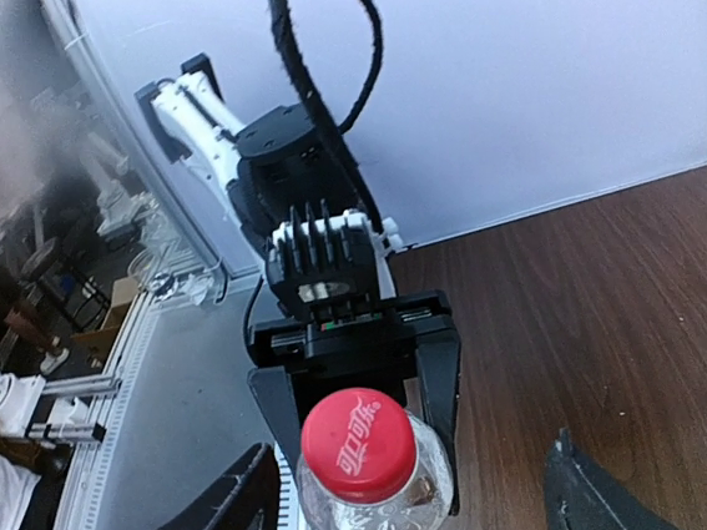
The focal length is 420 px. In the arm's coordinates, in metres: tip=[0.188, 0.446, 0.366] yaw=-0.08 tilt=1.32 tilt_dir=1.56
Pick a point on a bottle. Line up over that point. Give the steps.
Bottle: at (375, 484)
Spot straight below the gripper: (412, 468)
Gap right in the image ~ -0.010 m
Gap up in the image ~ -0.004 m
Image right, in the arm's axes = (cos(yaw), sin(yaw)) = (cos(-0.08), sin(-0.08)) = (0.997, -0.080)
Image up, in the arm's axes = (-sin(yaw), cos(yaw)) = (0.080, 0.997)
Move = gap right * image right + gap up * image up = -0.010 * (0.997, -0.080) + (-0.004) * (0.080, 0.997) = (-0.010, -0.003) m
Target = tip + move = (0.188, 0.446) + (-0.010, -0.003) = (0.178, 0.443) m
Distance to move = sqrt((-0.010)**2 + (-0.003)**2) = 0.010 m
Already lined up (within 0.02 m)? 0.010 < 0.02, so yes
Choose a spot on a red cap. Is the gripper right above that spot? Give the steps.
Red cap: at (358, 443)
Spot straight below the gripper: (412, 468)
Gap right in the image ~ -0.013 m
Gap up in the image ~ 0.006 m
Image right, in the arm's axes = (cos(yaw), sin(yaw)) = (cos(-0.08), sin(-0.08)) = (0.997, -0.080)
Image up, in the arm's axes = (-sin(yaw), cos(yaw)) = (0.080, 0.997)
Move = gap right * image right + gap up * image up = -0.013 * (0.997, -0.080) + 0.006 * (0.080, 0.997) = (-0.012, 0.007) m
Target = tip + move = (0.188, 0.446) + (-0.012, 0.007) = (0.176, 0.453) m
Distance to move = sqrt((-0.012)**2 + 0.007**2) = 0.014 m
Lined up (within 0.02 m)? 0.014 < 0.02, so yes
